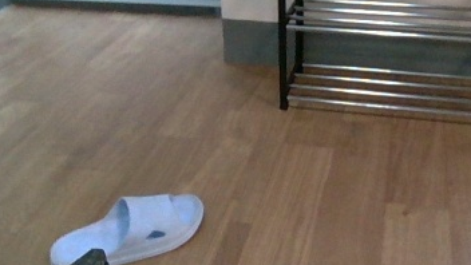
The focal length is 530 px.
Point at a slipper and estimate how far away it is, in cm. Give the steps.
Position in the image: (145, 226)
Edge pixels: (51, 250), (202, 209)
Size in pixels = sqrt((202 - 51)^2 + (250 - 209)^2) = 156 px
Physical size ≈ 23.8 cm
Distance from the camera = focal length * physical size / size in pixels = 530 * 23.8 / 156 = 80.9 cm
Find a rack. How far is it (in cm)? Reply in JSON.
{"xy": [311, 83], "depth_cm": 132.3}
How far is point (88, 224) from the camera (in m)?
0.874
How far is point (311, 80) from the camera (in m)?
1.337
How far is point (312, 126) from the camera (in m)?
1.142
